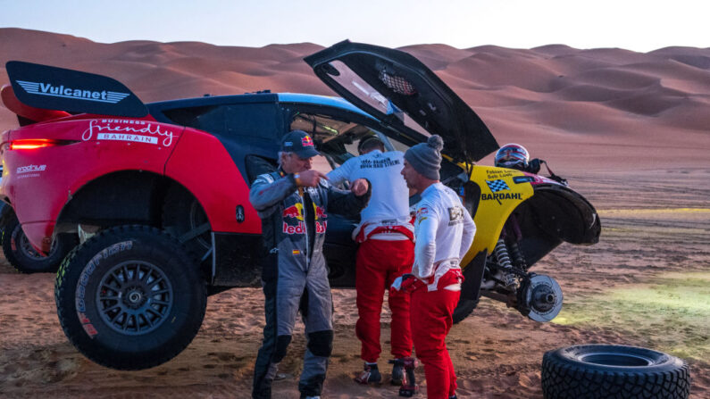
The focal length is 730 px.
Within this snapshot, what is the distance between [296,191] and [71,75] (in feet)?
5.84

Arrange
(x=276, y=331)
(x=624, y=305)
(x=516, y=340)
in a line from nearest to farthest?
(x=276, y=331) → (x=516, y=340) → (x=624, y=305)

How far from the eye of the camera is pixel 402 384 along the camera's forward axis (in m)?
4.93

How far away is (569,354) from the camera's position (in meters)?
4.60

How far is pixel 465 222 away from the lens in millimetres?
4516

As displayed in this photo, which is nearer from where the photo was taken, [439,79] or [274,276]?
[274,276]

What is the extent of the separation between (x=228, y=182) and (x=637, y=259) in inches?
284

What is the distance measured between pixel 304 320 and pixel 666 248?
27.2 ft

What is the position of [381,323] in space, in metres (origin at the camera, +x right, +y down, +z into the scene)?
(0.25, 1.16, 6.89)

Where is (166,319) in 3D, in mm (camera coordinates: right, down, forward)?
(-1214, 771, 4734)

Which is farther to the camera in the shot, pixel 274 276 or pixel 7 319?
pixel 7 319

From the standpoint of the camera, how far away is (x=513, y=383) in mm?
4973

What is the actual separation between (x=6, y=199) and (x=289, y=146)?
2.45 meters

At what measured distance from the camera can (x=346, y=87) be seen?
5.59 m

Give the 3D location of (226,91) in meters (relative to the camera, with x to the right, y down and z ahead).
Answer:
(-12.33, -10.36, 70.44)

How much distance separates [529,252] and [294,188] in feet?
11.3

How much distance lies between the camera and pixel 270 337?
4.23 meters

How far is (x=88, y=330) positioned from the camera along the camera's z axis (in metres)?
4.59

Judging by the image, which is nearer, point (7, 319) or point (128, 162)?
point (128, 162)

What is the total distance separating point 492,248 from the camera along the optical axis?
5.61 metres

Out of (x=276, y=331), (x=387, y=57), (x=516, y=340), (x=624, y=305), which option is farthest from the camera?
(x=624, y=305)

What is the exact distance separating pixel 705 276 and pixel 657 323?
2.83 meters

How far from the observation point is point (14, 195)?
491 centimetres
